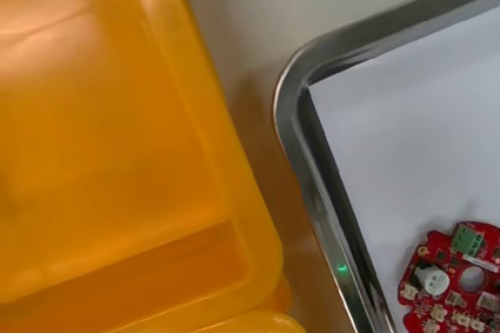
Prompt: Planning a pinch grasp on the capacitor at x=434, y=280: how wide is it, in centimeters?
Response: 2.0 cm

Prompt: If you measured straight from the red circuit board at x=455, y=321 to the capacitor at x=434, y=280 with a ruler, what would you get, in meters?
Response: 0.044 m

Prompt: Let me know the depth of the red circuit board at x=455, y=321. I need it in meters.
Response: 0.294 m

